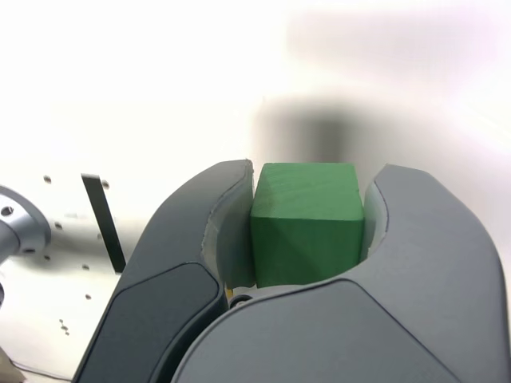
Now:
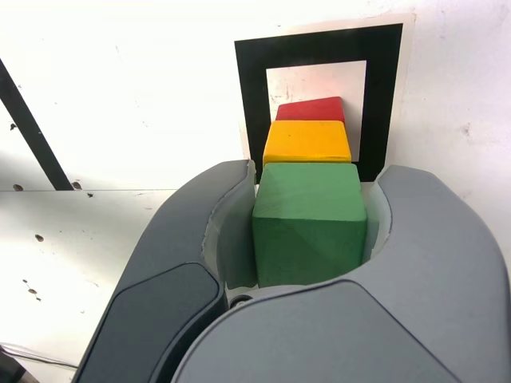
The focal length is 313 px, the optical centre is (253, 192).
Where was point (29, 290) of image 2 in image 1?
[61, 327]
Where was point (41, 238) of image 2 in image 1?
[90, 297]
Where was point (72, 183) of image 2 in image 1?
hidden
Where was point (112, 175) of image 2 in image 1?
hidden
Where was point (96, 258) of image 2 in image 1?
hidden
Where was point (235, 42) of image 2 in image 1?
hidden
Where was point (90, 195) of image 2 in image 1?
hidden
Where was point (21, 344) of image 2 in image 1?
[35, 362]
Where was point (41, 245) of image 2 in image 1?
[88, 301]
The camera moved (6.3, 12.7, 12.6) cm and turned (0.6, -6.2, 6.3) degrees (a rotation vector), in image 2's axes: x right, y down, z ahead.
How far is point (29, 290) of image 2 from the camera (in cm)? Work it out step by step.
Same point in image 1: (61, 327)
Lens distortion: small
With the camera's turn undone = (61, 327) rotated by (-0.6, 6.2, -6.3) degrees = (119, 341)
Shift in x = 119 - 29 = 90 px
Pixels from centre = 119 - 253 = -134 px
Depth = (focal length * move right - pixels from centre * move ahead) / shift = (313 * 6.3 - (-134) * 12.6) / 90 = (1971.9 - (-1688.4)) / 90 = 3660.3 / 90 = 40.7 cm
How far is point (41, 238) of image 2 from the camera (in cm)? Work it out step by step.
Same point in image 1: (90, 297)
Lens distortion: small
With the camera's turn undone = (90, 297) rotated by (-0.6, 6.2, -6.3) degrees = (142, 310)
Shift in x = 142 - 41 = 101 px
Pixels from centre = 142 - 253 = -111 px
Depth = (focal length * move right - pixels from centre * move ahead) / shift = (313 * 6.3 - (-111) * 12.6) / 101 = (1971.9 - (-1398.6)) / 101 = 3370.5 / 101 = 33.4 cm
